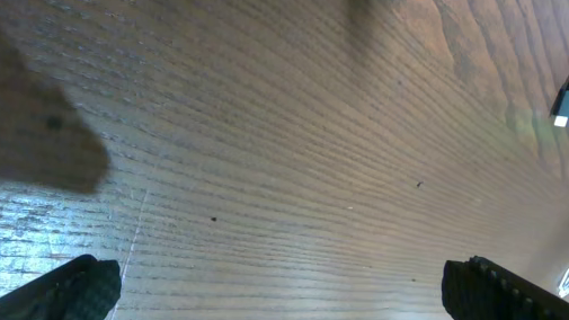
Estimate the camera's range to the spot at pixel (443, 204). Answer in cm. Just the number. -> 24.7
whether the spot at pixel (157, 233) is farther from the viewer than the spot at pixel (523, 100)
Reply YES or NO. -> NO
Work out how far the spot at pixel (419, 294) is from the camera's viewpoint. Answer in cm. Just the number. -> 30.3
